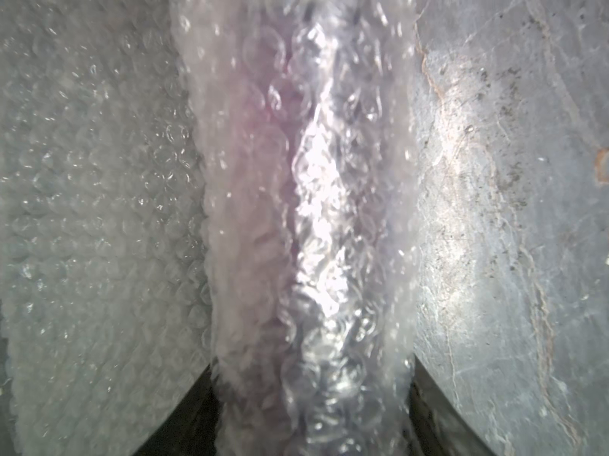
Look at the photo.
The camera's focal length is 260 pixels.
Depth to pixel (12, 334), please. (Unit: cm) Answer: The depth is 13.5 centimeters.
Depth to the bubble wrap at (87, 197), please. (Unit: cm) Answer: The depth is 12.4 centimeters.
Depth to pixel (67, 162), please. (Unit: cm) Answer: The depth is 12.3 centimeters.
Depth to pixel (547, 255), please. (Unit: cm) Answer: The depth is 10.7 centimeters.
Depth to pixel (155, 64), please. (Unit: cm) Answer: The depth is 11.6 centimeters.
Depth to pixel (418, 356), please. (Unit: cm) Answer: The depth is 11.7 centimeters.
